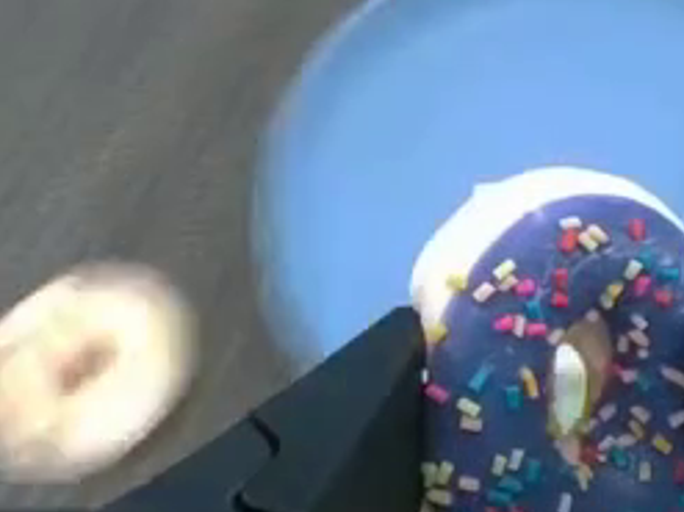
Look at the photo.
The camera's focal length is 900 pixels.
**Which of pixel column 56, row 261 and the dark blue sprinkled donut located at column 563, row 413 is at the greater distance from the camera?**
pixel column 56, row 261

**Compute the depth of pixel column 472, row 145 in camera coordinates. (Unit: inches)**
approx. 10.9in

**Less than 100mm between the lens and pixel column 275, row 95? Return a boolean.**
false

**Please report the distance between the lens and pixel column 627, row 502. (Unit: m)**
approx. 0.097m

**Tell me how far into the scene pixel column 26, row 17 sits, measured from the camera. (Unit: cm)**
approx. 30.3cm

